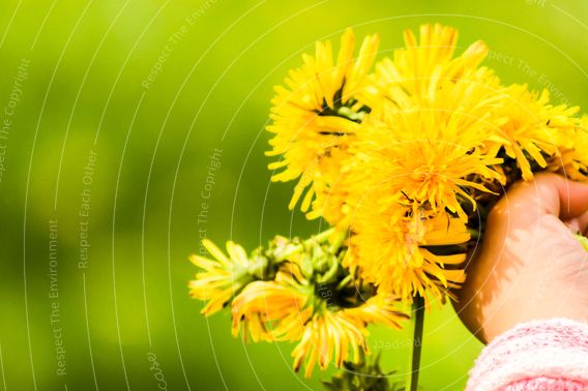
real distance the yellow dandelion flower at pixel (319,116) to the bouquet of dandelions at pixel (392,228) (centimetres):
4
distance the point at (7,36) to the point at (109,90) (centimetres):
3
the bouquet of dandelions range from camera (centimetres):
28
